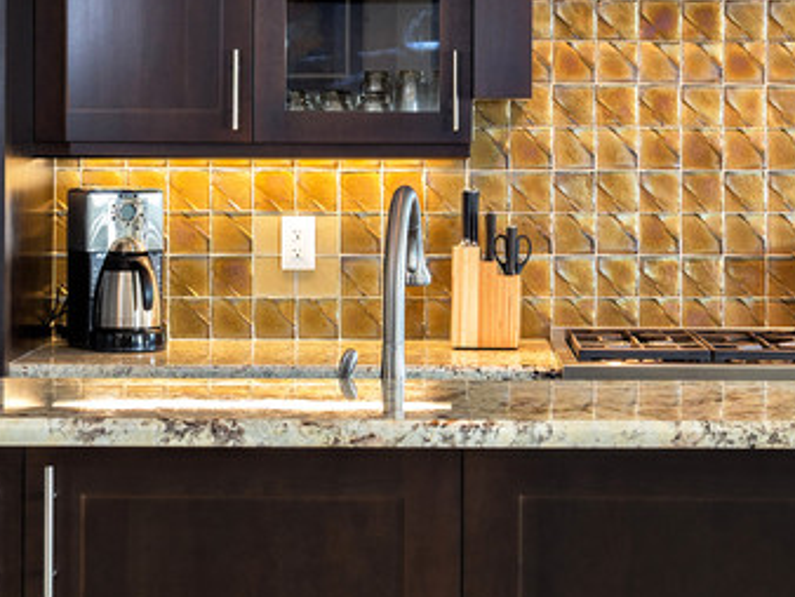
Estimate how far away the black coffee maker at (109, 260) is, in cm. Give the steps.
Endpoints: (115, 188), (115, 351)
Physical size ≈ 35.1 cm
Size in the image = 351 - 188 = 163 px
Focal length ≈ 1840 px
Distance = focal length × physical size / size in the image = 1840 × 35.1 / 163 = 396.2 cm
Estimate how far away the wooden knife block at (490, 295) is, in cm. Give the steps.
Endpoints: (473, 244), (473, 349)
Physical size ≈ 22.3 cm
Size in the image = 349 - 244 = 105 px
Distance = focal length × physical size / size in the image = 1840 × 22.3 / 105 = 390.8 cm
